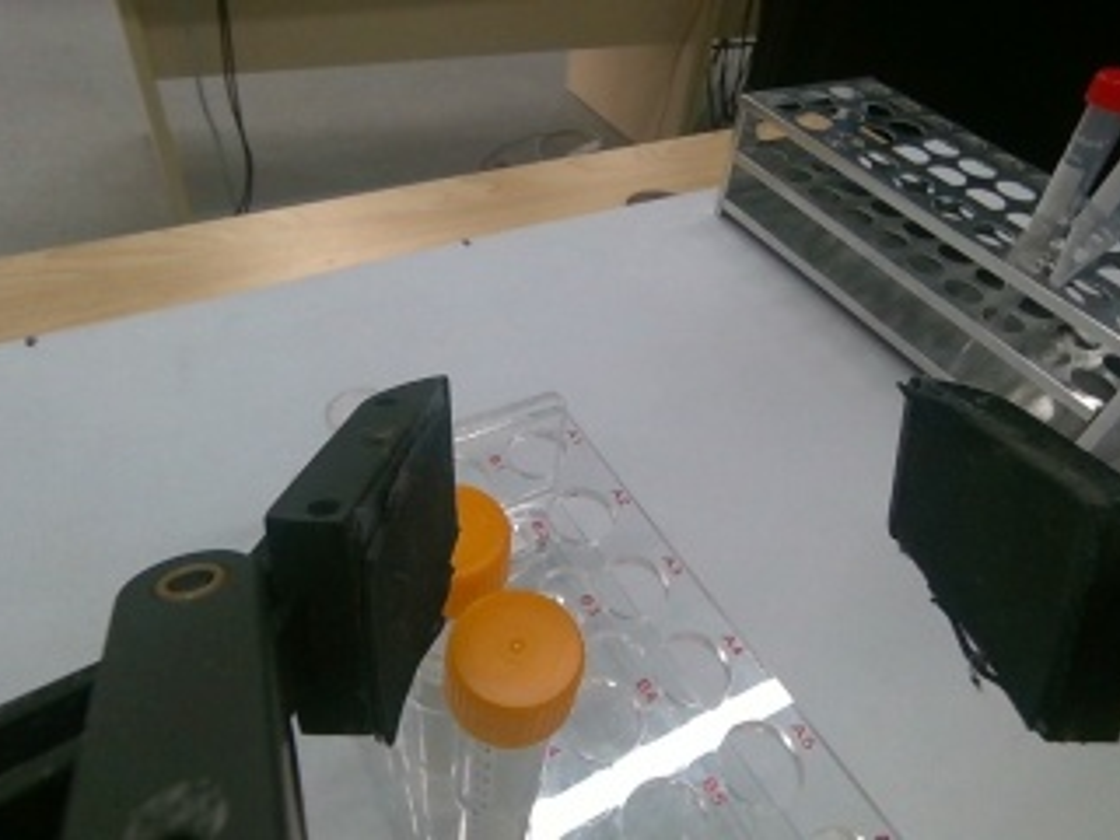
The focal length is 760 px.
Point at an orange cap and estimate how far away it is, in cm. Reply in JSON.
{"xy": [512, 656], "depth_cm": 10.9}
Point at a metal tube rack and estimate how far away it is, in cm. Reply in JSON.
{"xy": [883, 187], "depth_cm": 34.9}
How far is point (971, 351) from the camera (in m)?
0.339
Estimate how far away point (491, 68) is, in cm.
236.9
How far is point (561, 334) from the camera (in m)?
0.356
